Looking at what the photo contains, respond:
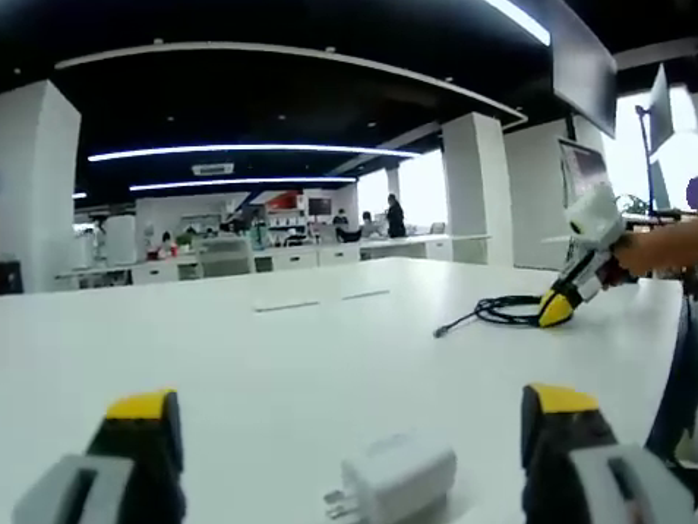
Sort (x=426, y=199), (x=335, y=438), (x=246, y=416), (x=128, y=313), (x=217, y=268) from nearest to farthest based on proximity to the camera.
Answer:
(x=335, y=438)
(x=246, y=416)
(x=128, y=313)
(x=217, y=268)
(x=426, y=199)

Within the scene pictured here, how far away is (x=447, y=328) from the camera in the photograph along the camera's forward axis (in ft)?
1.286

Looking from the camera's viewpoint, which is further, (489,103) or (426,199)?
(426,199)

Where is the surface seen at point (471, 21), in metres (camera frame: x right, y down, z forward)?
(1.204, -2.319, 2.133)

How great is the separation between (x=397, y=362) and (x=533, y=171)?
5538 millimetres

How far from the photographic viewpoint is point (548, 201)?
4.351 metres

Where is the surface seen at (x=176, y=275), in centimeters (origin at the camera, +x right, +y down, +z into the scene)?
(-135.9, 11.9, 216.2)

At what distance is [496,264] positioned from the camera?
4267mm

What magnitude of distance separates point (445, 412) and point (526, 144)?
579.2 centimetres

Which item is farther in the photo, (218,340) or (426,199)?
(426,199)

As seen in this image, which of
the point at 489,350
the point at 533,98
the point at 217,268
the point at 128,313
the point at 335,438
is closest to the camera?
the point at 335,438

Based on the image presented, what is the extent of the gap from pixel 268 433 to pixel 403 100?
4558 millimetres

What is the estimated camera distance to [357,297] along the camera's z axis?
0.653 m

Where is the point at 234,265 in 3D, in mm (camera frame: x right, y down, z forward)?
(-827, 30, 2133)

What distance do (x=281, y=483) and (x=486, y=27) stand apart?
3501mm

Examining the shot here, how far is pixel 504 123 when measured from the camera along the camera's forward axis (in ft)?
14.991

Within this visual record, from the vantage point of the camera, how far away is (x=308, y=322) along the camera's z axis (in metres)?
0.485

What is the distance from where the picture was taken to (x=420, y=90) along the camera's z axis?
3.650 metres

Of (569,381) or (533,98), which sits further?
(533,98)

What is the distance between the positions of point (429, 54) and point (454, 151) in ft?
6.423

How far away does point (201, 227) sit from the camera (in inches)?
221.92

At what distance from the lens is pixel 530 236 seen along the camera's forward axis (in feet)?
15.608

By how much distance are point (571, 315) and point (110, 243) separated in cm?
275.7
